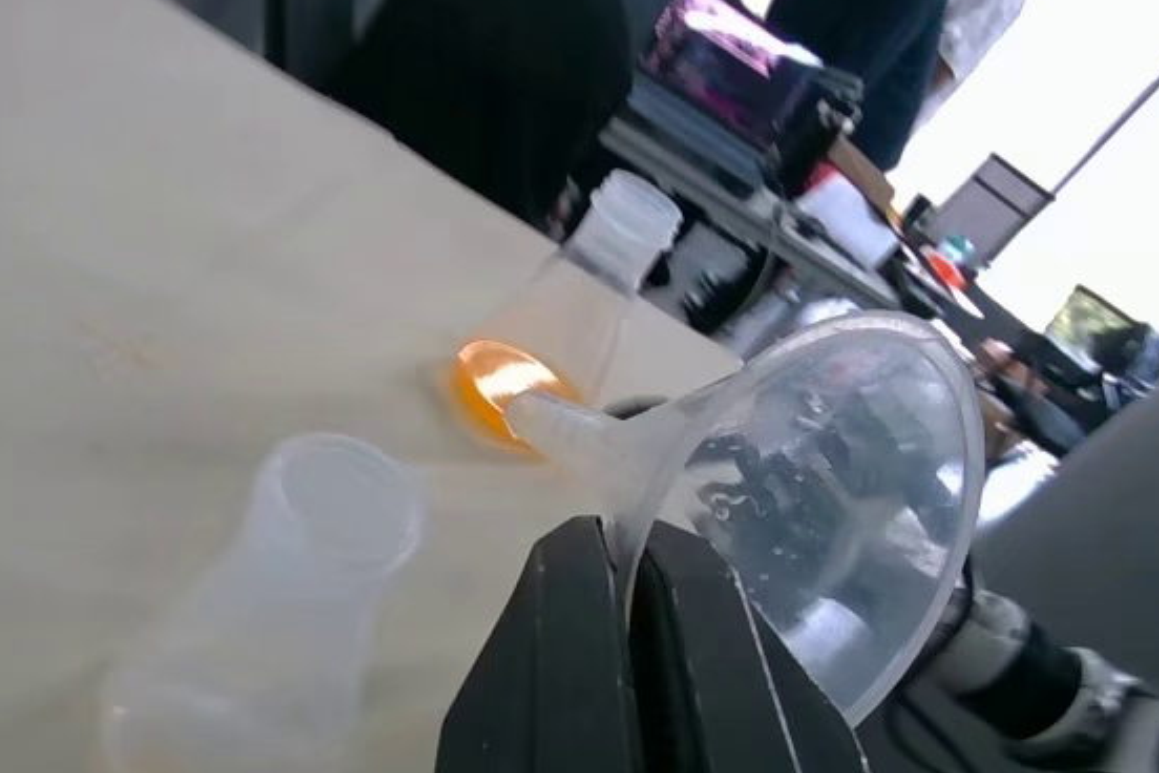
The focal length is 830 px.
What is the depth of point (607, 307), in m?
0.416
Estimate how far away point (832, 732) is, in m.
0.064
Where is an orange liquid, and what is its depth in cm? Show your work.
Position in the image: (492, 370)
Edges: (474, 421), (537, 359)
Apparent size = √((537 − 474)² + (421 − 359)²) = 88 px
Physical size ≈ 4.7 cm
Depth = focal length × physical size ÷ apparent size = 830 × 4.7 ÷ 88 = 44.3 cm
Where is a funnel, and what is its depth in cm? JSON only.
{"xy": [794, 496], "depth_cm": 13.9}
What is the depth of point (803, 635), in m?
0.145
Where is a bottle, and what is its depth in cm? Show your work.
Position in the image: (553, 341)
Edges: (477, 430), (672, 204)
Apparent size = √((672 − 477)² + (430 − 204)²) = 298 px
Physical size ≈ 15.3 cm
Depth = focal length × physical size ÷ apparent size = 830 × 15.3 ÷ 298 = 42.6 cm
